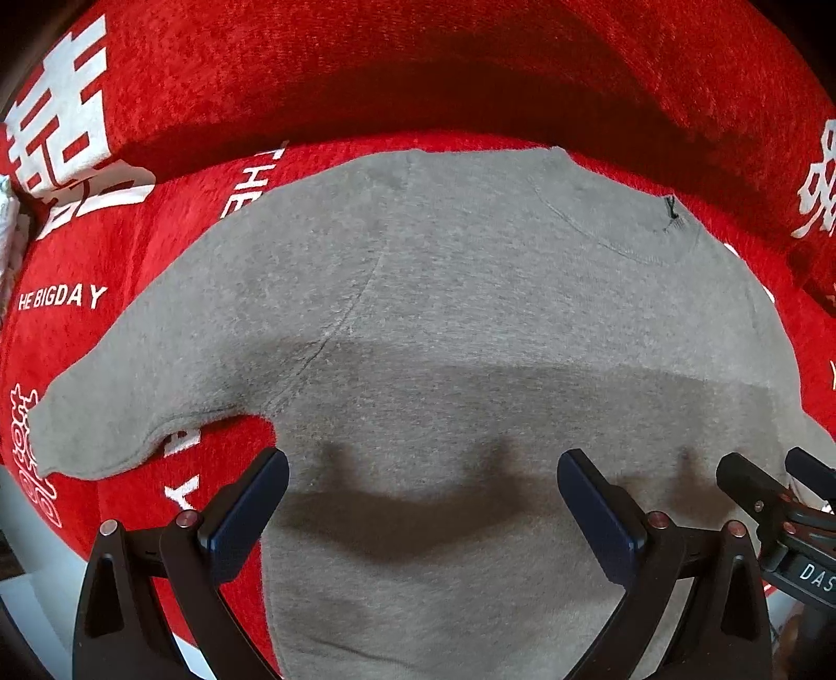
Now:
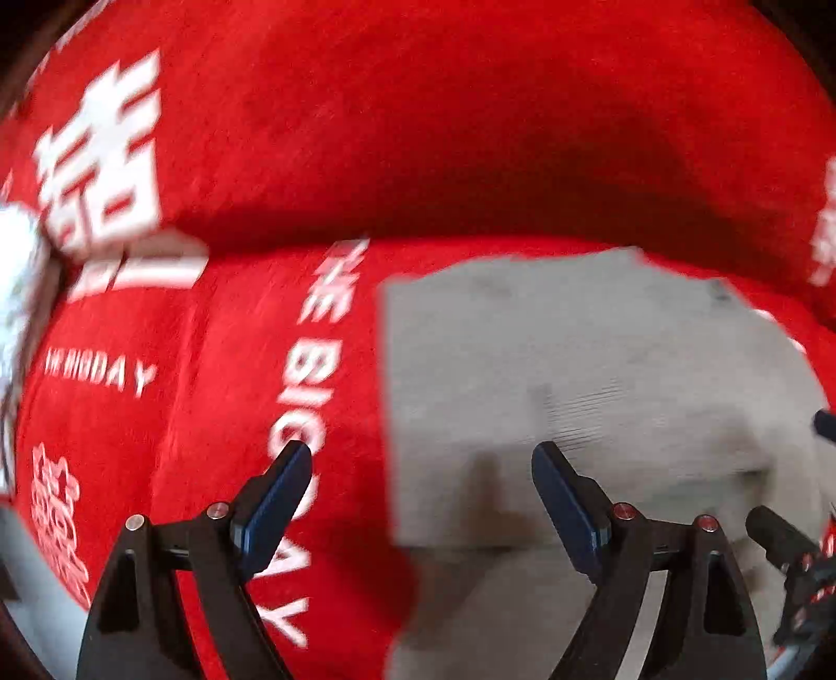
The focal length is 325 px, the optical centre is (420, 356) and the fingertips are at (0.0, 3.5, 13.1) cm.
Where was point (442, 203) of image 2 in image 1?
[350, 101]
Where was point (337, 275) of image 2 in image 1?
[253, 180]
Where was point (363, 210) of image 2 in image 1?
[275, 116]
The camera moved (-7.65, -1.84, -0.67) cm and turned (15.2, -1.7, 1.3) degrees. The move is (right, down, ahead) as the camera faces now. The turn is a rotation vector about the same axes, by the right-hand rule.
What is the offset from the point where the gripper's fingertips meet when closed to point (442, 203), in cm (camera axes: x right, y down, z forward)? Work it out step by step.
Same point in image 1: (350, 101)
Lens distortion: too large to triangulate
Depth by eye ≈ 26.6 cm
Right of the camera ≈ 1.9 cm
Down from the camera ≈ -13.6 cm
Offset = (right, down, depth) - fingertips = (1.9, -13.6, 26.6) - (0.0, 3.5, 13.1) = (1.9, -17.1, 13.5) cm
Between the fingers? no
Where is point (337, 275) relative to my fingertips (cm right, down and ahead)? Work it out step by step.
Same point in image 1: (253, 180)
Lens distortion: too large to triangulate
Depth by eye ≈ 28.4 cm
Right of the camera ≈ -7.6 cm
Down from the camera ≈ -7.4 cm
Offset = (right, down, depth) - fingertips = (-7.6, -7.4, 28.4) - (0.0, 3.5, 13.1) = (-7.6, -10.9, 15.3) cm
Between the fingers? no
